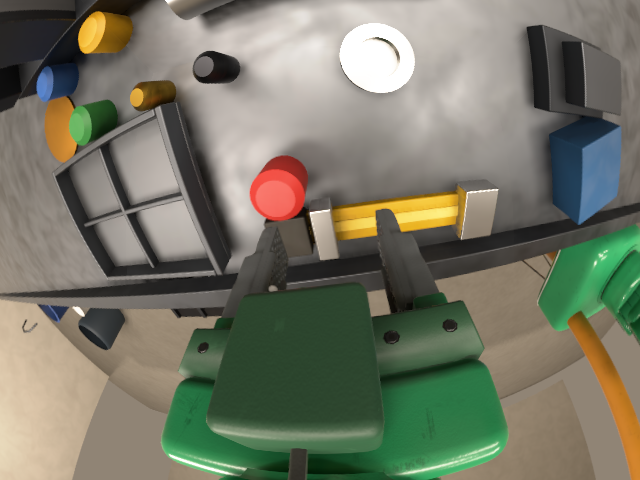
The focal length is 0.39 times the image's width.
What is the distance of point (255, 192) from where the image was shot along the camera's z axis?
0.181m

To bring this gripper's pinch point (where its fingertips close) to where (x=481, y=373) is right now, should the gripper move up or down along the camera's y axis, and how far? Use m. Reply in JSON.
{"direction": "down", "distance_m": 0.036}

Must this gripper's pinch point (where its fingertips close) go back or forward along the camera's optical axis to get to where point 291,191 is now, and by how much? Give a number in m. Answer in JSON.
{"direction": "forward", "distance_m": 0.022}

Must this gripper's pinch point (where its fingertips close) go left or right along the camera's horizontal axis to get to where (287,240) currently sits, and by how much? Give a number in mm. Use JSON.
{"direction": "left", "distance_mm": 37}

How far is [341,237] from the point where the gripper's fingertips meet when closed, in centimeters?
9.0

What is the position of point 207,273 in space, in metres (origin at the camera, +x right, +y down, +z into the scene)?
(-0.123, 0.036, 0.248)

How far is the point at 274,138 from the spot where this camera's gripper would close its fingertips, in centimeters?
10.8

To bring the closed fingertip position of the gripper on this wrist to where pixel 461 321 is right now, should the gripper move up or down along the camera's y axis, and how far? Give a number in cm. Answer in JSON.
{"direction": "down", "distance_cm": 2.6}

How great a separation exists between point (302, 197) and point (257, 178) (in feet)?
0.123

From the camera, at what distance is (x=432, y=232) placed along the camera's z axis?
0.253 meters

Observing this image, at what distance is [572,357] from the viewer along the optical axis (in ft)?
9.453

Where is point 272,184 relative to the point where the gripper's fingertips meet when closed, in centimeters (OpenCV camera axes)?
(-4.1, -3.8, 1.9)

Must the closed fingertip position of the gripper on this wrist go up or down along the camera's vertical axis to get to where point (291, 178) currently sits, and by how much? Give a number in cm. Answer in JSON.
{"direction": "up", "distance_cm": 4.3}

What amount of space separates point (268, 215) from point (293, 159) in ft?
0.184

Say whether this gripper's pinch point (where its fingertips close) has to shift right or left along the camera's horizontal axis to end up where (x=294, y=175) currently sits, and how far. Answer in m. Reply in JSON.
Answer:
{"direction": "left", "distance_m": 0.025}

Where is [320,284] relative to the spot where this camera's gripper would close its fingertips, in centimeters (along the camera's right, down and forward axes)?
(-0.5, 4.9, 9.9)

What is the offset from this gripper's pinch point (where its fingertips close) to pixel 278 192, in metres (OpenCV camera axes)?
(-0.037, -0.033, 0.022)

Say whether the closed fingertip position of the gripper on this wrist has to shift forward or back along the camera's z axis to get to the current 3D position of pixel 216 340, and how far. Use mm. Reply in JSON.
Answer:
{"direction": "back", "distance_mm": 84}

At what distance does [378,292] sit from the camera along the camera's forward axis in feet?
4.928

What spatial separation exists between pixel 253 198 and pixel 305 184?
44mm
